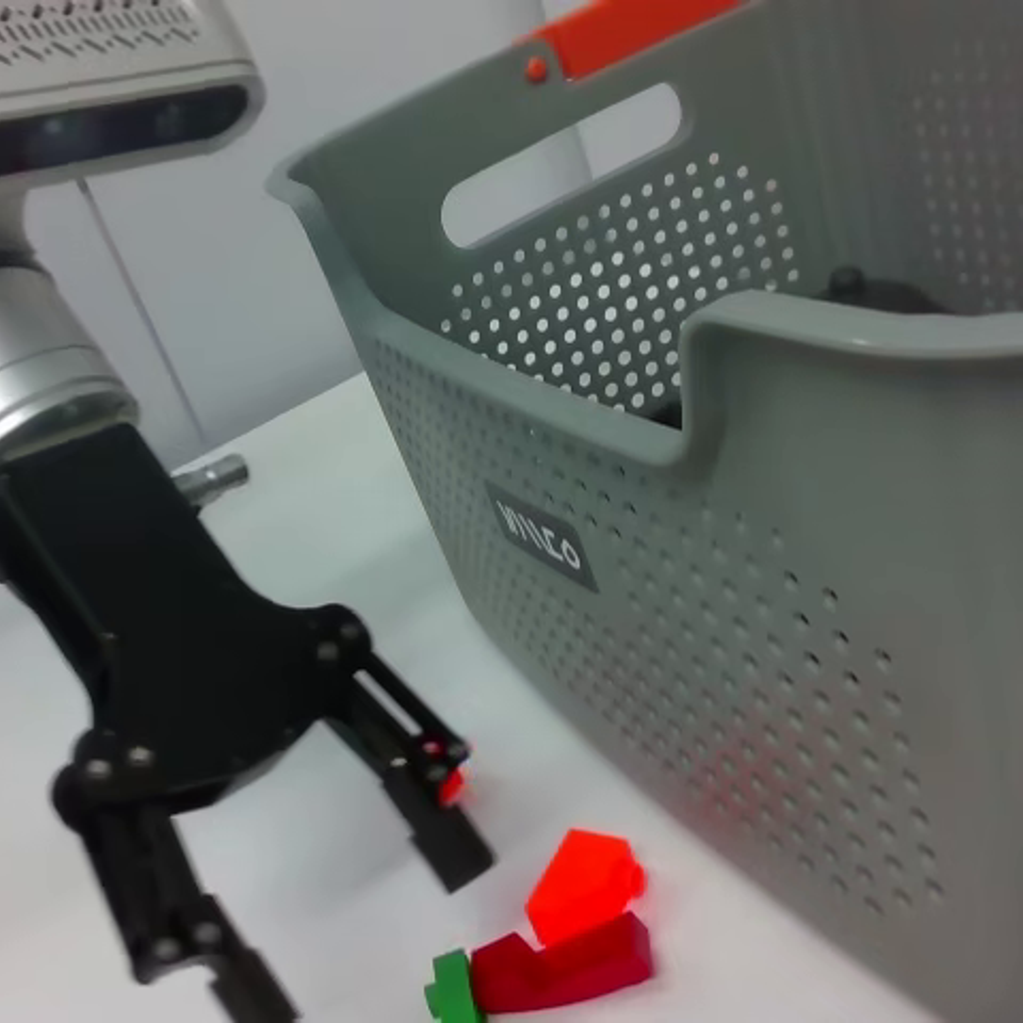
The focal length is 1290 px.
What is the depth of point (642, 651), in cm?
31.6
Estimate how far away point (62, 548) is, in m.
0.30
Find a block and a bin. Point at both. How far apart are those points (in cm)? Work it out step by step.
Block: pixel (572, 930), depth ≈ 34.3 cm
Bin: pixel (853, 640), depth ≈ 22.7 cm
Difference across the image ≈ 9.3 cm
Depth difference = 34.3 - 22.7 = 11.6 cm
Straight-line distance = √(difference across the image² + depth difference²) = √(9.3² + 11.6²) = 14.9 cm
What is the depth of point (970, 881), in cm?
23.7
